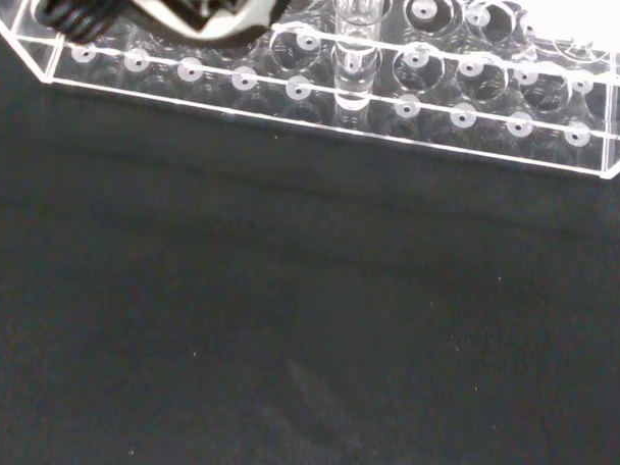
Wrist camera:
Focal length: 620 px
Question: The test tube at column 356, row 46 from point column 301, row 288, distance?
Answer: 9.6 centimetres

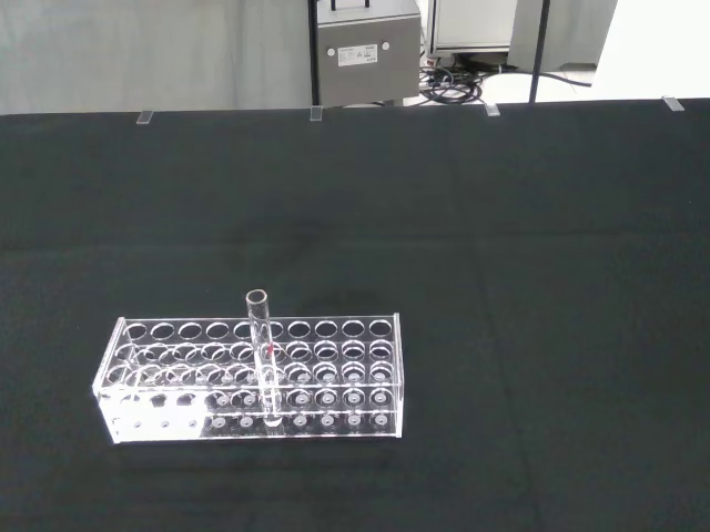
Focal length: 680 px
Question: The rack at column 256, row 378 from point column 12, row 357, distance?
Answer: 26.1 centimetres

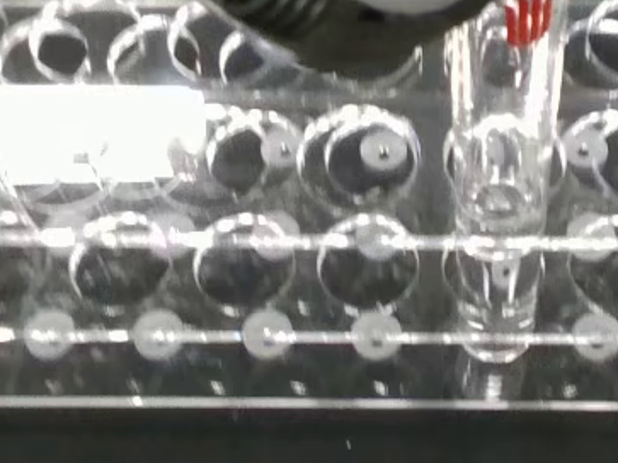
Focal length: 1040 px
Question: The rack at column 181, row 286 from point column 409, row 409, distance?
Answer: 5.9 centimetres

